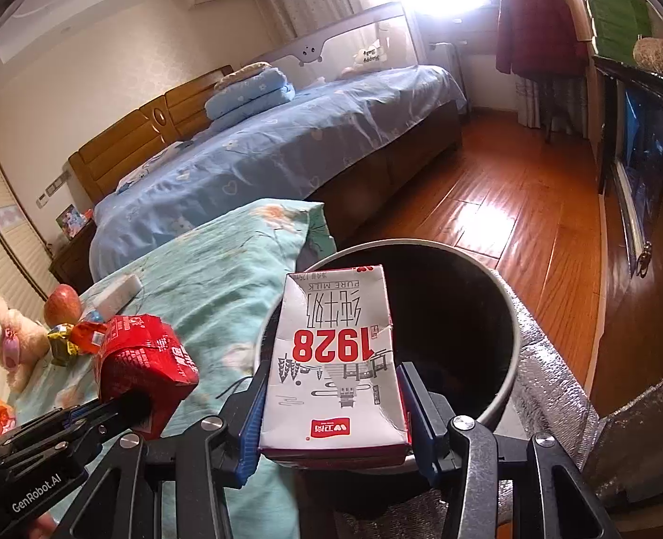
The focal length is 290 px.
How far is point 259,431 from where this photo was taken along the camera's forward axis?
0.081m

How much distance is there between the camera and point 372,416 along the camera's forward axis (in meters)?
0.080

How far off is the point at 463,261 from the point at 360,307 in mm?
152

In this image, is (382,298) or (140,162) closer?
(382,298)

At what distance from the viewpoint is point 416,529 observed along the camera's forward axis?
23.8 cm

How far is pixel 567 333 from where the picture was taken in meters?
0.536

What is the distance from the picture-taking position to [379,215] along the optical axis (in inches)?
45.64

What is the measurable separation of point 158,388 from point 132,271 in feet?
1.281

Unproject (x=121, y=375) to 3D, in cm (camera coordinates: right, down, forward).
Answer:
(-11.3, 5.4, 11.8)

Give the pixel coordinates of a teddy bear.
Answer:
[3,337]

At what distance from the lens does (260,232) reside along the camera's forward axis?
0.334 metres

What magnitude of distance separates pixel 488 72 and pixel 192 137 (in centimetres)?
252.4

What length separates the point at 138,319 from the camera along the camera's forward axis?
0.151m

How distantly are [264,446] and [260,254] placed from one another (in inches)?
9.56

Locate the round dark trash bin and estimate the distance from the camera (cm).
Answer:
(510, 342), 16.2 cm

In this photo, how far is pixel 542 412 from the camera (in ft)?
0.940

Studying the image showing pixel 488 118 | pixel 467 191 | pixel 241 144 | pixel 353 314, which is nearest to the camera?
pixel 353 314

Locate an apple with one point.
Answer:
(62, 304)

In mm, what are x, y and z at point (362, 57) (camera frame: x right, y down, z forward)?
(191, -1385, 1514)

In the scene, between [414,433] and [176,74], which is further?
[176,74]
